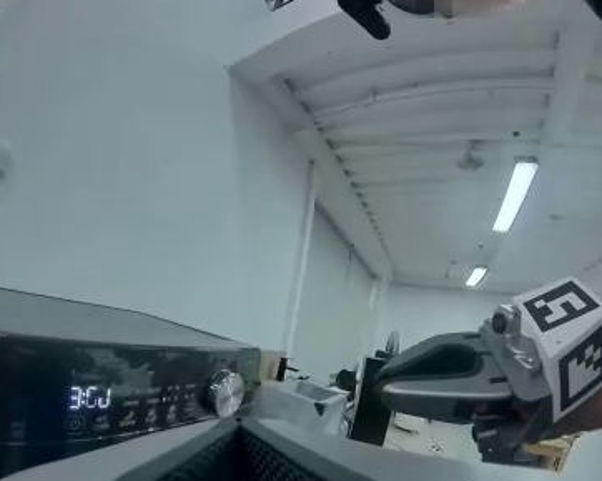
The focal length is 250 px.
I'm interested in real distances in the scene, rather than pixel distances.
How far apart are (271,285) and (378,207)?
228.6 centimetres

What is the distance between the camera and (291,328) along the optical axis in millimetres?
2005

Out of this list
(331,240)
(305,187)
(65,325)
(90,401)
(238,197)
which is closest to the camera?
(90,401)

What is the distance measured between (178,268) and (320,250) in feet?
6.802

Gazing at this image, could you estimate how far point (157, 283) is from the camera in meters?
0.979

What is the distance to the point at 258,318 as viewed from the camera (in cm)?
165.5

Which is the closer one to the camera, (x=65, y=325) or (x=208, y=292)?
(x=65, y=325)

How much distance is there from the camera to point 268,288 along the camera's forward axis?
1780 millimetres

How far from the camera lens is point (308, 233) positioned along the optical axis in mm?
2289

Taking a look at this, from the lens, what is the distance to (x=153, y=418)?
0.190 m

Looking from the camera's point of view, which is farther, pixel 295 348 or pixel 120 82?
pixel 295 348

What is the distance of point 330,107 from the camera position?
2109 millimetres

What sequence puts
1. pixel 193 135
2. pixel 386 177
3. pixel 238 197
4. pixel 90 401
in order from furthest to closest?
pixel 386 177, pixel 238 197, pixel 193 135, pixel 90 401

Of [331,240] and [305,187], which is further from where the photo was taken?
[331,240]

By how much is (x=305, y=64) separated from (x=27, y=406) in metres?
2.182

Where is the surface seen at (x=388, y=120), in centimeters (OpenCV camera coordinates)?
(75.6, -101.4, 214.5)

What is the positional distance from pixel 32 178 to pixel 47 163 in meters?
0.078

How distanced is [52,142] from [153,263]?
0.640 m

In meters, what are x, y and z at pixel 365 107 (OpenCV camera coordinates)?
(0.541, -1.074, 2.040)

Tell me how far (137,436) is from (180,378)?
8.1 centimetres

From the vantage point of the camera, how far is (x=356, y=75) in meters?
1.789

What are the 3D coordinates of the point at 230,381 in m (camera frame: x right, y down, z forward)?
(-0.089, 0.191, 0.294)

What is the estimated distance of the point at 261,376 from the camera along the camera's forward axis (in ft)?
5.196
